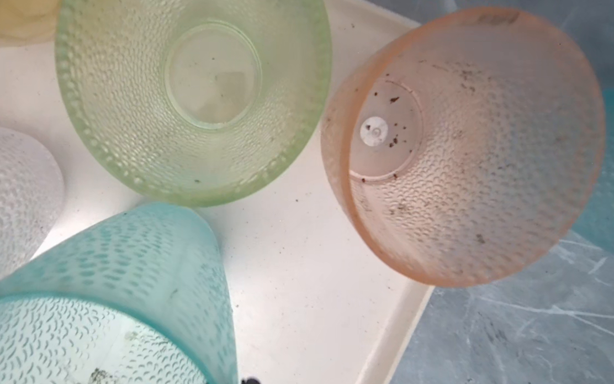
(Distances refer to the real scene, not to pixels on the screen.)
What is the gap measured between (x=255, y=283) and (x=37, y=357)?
10.7 centimetres

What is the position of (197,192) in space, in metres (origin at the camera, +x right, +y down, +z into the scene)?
(-0.032, 0.000, 0.103)

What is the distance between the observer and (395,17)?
17.8cm

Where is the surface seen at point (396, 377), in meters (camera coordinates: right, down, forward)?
(0.048, 0.099, 0.228)

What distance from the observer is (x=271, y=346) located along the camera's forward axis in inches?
8.13

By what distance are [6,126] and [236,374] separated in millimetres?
158

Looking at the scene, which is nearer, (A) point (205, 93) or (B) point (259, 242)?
(A) point (205, 93)

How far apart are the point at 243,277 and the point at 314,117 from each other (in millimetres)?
116

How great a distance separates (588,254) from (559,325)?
0.04 metres

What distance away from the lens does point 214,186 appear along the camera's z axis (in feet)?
0.34

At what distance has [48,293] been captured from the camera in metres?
0.07

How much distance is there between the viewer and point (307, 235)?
19.6 centimetres

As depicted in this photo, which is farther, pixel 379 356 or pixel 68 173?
pixel 379 356

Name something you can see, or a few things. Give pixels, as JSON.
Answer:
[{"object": "green frosted glass", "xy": [192, 49]}, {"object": "teal glass", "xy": [43, 382]}]

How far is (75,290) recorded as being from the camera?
71mm

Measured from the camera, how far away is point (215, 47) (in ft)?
0.55

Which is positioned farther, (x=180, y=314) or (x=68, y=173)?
(x=68, y=173)

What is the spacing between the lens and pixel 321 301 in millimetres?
206
